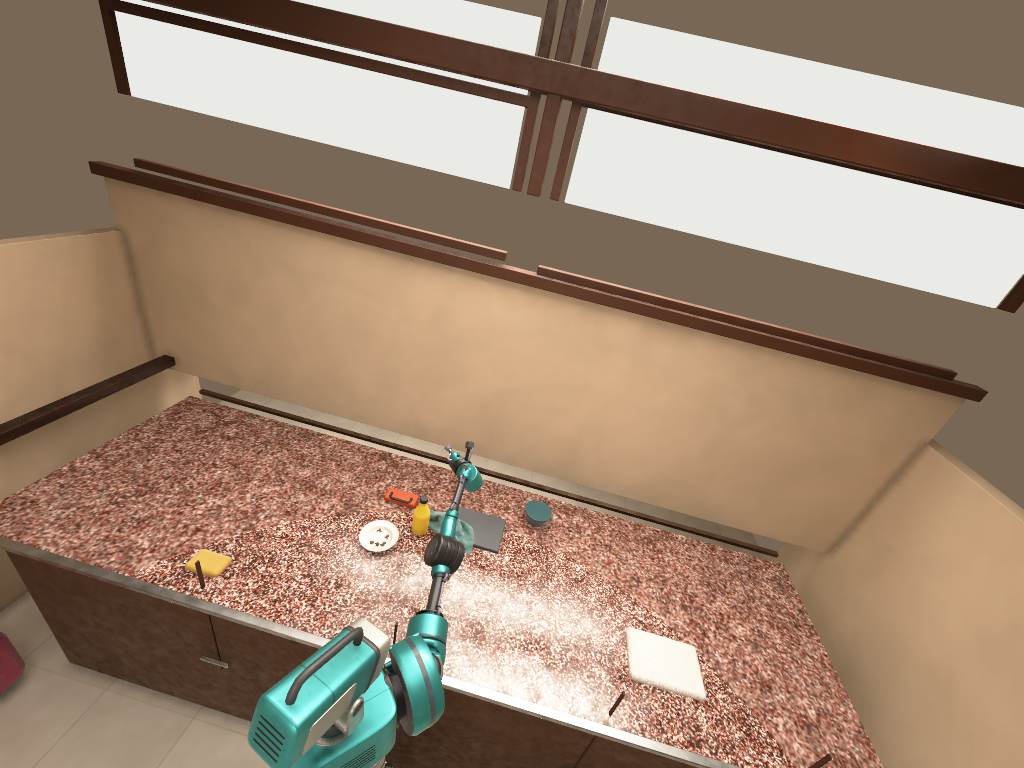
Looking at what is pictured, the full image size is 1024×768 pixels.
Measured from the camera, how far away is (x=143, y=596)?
142.3 cm

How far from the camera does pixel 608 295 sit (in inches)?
66.21

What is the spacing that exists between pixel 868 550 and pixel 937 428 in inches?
24.64

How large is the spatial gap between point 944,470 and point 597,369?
144.4 cm

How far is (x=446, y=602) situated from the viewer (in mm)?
1463

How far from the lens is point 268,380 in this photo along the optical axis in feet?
7.37

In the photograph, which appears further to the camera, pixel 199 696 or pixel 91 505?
pixel 199 696

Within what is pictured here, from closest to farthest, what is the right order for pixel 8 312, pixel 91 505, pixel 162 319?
pixel 91 505 < pixel 8 312 < pixel 162 319

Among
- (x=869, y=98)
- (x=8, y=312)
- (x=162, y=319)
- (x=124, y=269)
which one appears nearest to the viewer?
(x=869, y=98)

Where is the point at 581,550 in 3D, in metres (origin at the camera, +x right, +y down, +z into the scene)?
(0.302, 0.723, 1.788)

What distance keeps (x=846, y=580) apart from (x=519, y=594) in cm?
165.2

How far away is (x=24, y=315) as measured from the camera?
1700 mm

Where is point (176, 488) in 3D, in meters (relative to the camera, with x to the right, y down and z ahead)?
(-1.331, 0.414, 1.634)

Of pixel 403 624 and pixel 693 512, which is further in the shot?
pixel 693 512

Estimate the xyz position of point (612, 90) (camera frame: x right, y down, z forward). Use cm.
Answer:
(33.2, -96.9, 136.0)

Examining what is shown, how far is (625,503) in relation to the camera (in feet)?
11.29

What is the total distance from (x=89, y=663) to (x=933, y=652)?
133.59 inches

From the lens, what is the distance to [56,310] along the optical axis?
1.80 meters

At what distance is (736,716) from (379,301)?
2072mm

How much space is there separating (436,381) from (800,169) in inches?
66.13

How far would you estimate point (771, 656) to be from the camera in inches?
60.78

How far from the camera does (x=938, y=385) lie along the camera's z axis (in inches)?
63.87

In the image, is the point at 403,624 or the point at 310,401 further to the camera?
the point at 310,401
